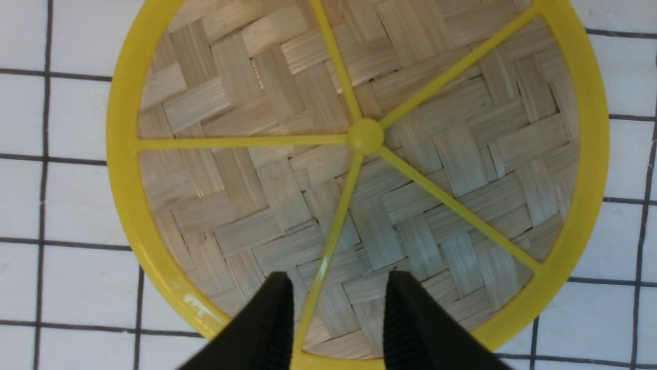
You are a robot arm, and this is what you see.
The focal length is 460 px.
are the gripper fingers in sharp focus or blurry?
blurry
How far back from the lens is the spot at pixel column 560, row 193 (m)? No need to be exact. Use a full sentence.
The range from the camera to the spot at pixel column 560, row 193 is 0.20 m.
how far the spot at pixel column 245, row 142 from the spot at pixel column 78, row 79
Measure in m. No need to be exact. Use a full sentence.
The Euclidean distance from the spot at pixel column 245, row 142 to the spot at pixel column 78, row 79 measures 0.09 m.
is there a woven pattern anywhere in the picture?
yes, there is
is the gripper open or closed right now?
open, with a gap between the fingers
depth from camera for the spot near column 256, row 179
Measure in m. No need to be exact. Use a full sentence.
By my estimate, the spot near column 256, row 179 is 0.19 m from the camera.
